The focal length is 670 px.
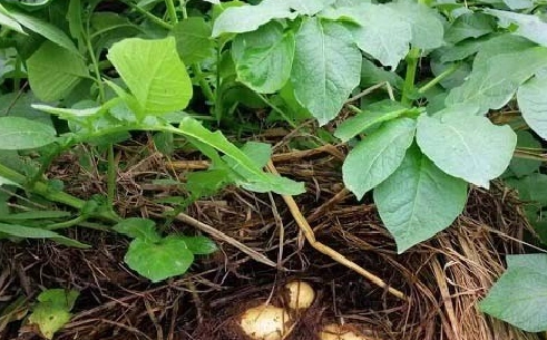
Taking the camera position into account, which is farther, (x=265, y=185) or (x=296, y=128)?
(x=296, y=128)

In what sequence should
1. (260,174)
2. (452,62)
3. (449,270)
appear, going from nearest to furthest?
(260,174), (449,270), (452,62)

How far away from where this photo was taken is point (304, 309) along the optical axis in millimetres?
1006

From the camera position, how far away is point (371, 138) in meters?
0.83

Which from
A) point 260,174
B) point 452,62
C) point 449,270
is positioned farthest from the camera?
point 452,62

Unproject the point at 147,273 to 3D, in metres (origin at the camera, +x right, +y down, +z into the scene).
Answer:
(-0.16, 0.13, 0.84)

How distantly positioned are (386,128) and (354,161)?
6 cm

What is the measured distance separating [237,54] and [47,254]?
423 millimetres

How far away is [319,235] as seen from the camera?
1.03 metres

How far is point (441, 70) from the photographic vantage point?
1.14m

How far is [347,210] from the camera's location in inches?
40.6

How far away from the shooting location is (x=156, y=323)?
3.23ft

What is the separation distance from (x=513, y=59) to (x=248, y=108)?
0.51 m

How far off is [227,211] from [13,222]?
32 cm

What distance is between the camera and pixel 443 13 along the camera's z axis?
45.8 inches

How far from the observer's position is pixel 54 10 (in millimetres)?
895

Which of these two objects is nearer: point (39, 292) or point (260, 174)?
point (260, 174)

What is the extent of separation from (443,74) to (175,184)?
456mm

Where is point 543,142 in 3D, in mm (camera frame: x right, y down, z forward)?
(475, -49, 1166)

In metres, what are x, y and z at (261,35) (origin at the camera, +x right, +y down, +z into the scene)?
(-0.02, -0.17, 0.86)

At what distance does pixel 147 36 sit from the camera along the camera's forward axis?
106 cm

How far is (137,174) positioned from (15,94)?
8.7 inches

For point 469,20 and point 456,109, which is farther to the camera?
point 469,20
